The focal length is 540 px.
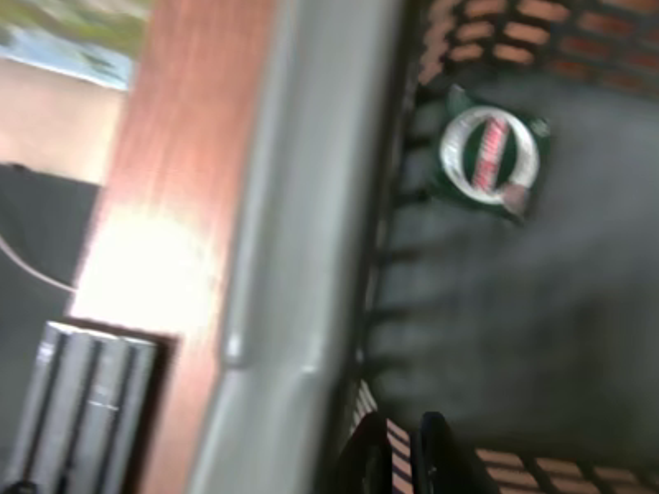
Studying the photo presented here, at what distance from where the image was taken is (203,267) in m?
0.35

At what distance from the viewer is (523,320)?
30.6 cm

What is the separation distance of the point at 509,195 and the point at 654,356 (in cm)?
13.8

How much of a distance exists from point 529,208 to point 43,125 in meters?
1.15

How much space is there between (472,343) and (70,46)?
97.0 cm

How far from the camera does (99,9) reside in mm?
804

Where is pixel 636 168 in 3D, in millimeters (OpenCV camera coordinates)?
(191, -49, 311)

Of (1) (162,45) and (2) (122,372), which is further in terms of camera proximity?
(1) (162,45)

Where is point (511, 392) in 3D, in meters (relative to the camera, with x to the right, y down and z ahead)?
(0.108, 0.086, 0.304)

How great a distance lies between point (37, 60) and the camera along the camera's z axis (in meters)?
1.12

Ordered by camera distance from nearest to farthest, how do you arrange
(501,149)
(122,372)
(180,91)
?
(501,149) → (122,372) → (180,91)

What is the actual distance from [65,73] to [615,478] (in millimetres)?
1243

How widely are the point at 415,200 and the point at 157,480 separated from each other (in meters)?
0.23

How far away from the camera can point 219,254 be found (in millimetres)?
349

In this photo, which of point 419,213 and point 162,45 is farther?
point 162,45

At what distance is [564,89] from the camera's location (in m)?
0.31

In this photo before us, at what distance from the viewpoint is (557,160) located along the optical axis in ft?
1.02

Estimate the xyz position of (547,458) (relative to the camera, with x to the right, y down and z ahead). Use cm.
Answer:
(12.9, 12.6, 30.1)

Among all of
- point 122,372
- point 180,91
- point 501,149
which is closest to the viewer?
point 501,149

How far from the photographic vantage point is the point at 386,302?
30.9 cm

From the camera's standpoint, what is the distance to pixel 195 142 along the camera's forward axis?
35.1 centimetres

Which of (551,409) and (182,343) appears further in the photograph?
(182,343)

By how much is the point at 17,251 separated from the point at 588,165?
1.16 meters
